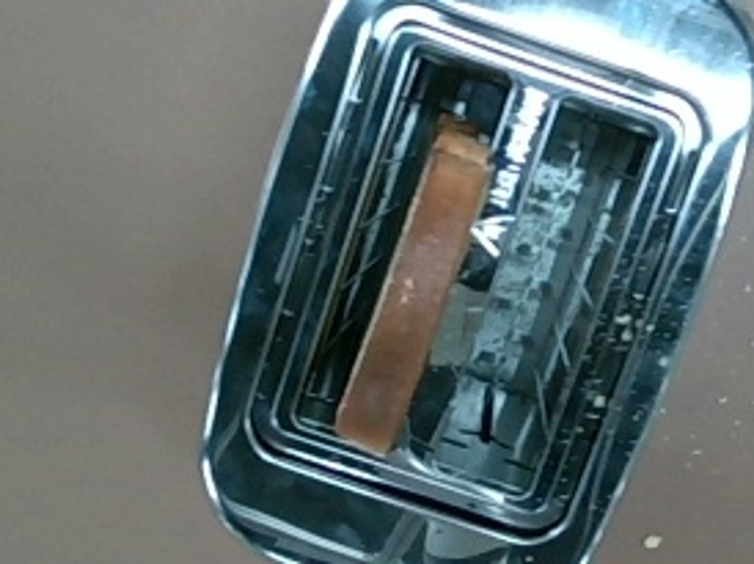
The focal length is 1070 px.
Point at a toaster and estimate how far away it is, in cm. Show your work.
Position in the image: (493, 315)
Endpoints: (273, 160), (694, 308)
Size in pixels = √((694 - 273)² + (308 - 160)²) = 446 px
Actual size ≈ 15.1 cm
Distance from the camera = focal length × actual size / size in pixels = 1070 × 15.1 / 446 = 36.2 cm
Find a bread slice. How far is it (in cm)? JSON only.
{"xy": [411, 287], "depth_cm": 31.6}
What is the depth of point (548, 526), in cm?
38.1
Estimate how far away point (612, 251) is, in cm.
36.7
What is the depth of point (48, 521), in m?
0.572
